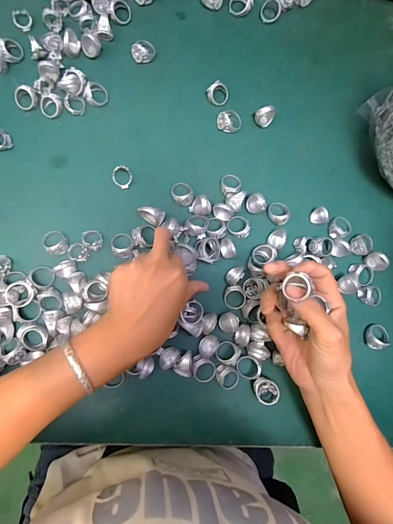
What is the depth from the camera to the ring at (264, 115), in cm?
39.8
